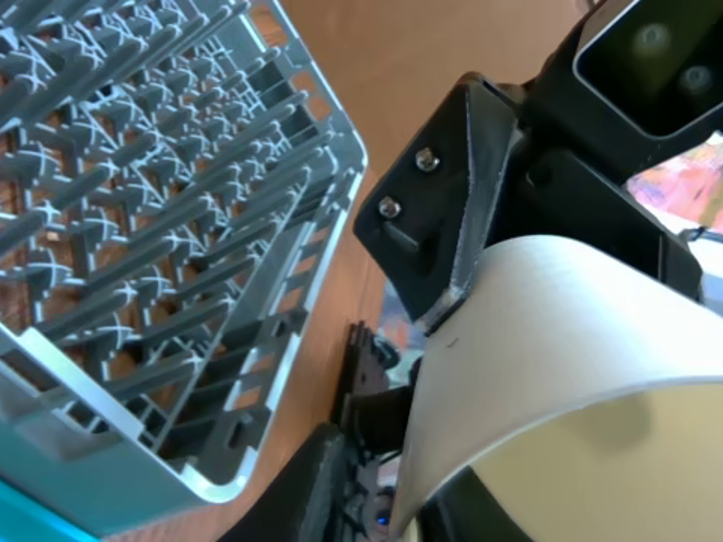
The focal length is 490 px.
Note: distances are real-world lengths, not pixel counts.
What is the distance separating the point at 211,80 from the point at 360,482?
1.457ft

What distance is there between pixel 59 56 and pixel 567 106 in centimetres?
37.1

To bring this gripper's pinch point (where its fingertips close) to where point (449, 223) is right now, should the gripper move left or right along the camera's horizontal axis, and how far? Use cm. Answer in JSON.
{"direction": "right", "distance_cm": 2.0}

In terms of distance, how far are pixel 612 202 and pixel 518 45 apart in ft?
2.431

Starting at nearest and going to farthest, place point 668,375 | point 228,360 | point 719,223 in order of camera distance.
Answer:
point 668,375, point 228,360, point 719,223

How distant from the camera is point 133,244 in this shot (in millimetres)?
368

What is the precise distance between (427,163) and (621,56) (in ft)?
0.218

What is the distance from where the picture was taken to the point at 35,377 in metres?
0.225

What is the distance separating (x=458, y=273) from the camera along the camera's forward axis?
0.112 m

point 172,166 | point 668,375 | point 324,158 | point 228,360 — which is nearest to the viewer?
point 668,375

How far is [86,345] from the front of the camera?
1.026 ft

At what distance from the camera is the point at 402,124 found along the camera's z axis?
2.920 ft

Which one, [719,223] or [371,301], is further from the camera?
[719,223]

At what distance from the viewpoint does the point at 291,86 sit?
598 millimetres

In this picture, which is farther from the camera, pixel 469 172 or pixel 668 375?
pixel 469 172

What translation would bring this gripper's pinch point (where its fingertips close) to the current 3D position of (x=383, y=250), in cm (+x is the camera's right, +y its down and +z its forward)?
(0.4, -4.0, 5.9)

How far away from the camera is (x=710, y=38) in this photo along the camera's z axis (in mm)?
133

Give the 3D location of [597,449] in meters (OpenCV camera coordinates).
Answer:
(0.059, 0.044, 0.119)

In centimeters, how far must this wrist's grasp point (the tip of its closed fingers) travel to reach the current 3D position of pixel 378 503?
43.3

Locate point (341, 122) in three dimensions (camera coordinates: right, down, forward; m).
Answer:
(-0.025, -0.187, 0.619)

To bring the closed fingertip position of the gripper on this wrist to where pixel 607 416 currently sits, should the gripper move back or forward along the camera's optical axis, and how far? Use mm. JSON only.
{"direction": "forward", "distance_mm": 24}

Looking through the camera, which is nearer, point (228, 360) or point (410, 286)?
point (410, 286)

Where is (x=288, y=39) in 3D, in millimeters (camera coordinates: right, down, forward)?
(-84, -269, 571)

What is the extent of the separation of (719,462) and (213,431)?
10.92 inches

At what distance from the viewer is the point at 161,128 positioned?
0.433 m

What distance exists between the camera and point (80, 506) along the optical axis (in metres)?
0.258

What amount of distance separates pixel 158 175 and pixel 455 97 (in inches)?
13.43
